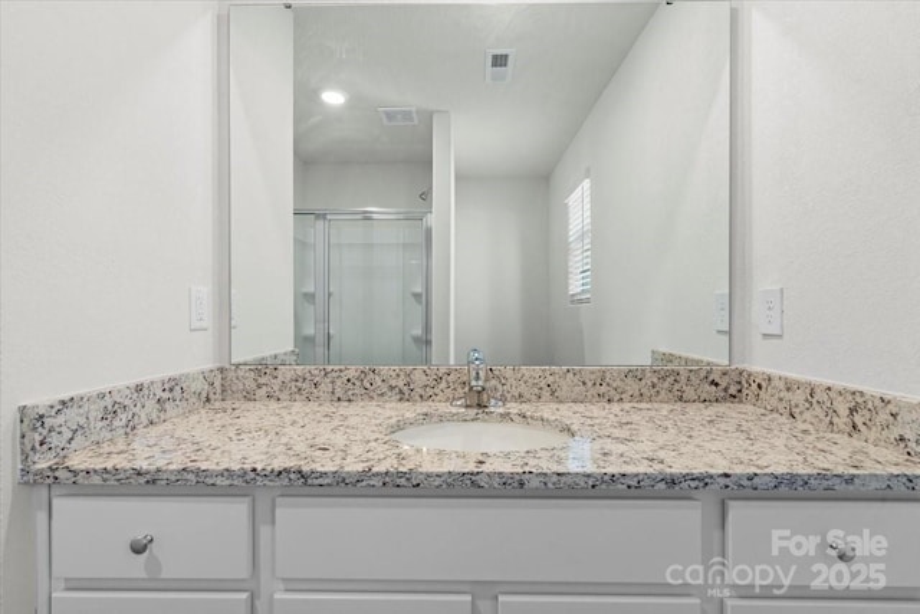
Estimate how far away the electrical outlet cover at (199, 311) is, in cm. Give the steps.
Endpoints: (199, 286), (200, 331)
Actual size: about 11.8 cm
Size in the image = sqrt((200 - 199)^2 + (331 - 286)^2) = 45 px
Focal length: about 480 px
Depth = focal length * actual size / size in the image = 480 * 11.8 / 45 = 125.9 cm
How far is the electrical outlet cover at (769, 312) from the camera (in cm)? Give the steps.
Endpoints: (771, 287), (771, 337)
Actual size: about 12.2 cm
Size in the image = 337 - 287 = 50 px
Depth = focal length * actual size / size in the image = 480 * 12.2 / 50 = 117.1 cm
